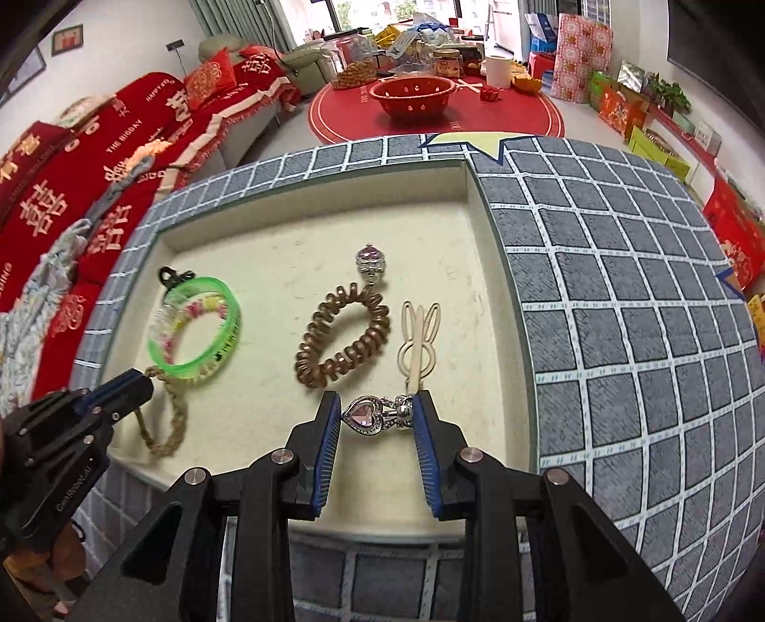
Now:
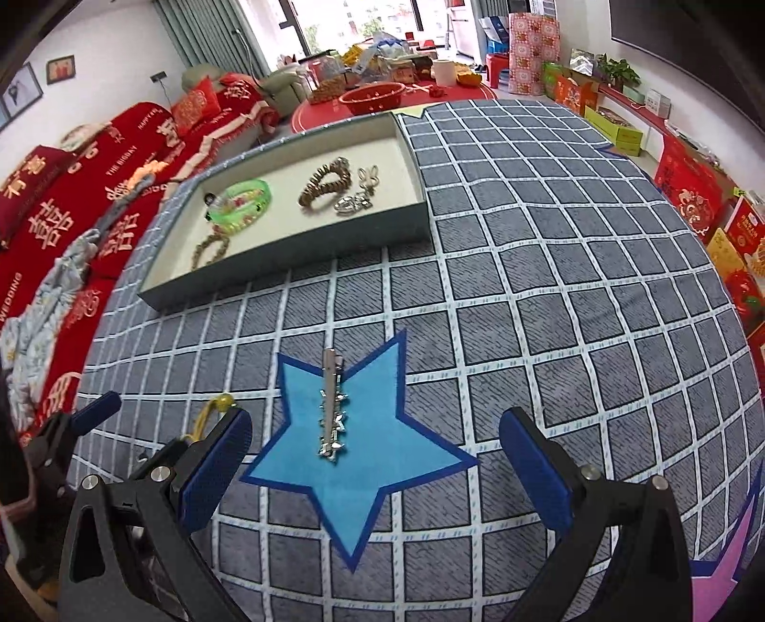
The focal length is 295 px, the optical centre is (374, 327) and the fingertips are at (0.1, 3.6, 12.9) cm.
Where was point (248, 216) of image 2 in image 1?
[207, 366]
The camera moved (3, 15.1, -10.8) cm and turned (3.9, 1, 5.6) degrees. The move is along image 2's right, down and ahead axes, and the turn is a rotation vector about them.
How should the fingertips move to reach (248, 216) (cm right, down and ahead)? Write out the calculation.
Match in image 1: (207, 366)
Lens distortion: too large to triangulate
Depth by eye ≈ 27.2 cm
Right of the camera ≈ -13.1 cm
Down from the camera ≈ -11.5 cm
From the fingertips = (right, down, depth) - fingertips = (-13.1, -11.5, 27.2) - (0.1, 3.6, 12.9) = (-13.2, -15.1, 14.3) cm
Between the fingers? no
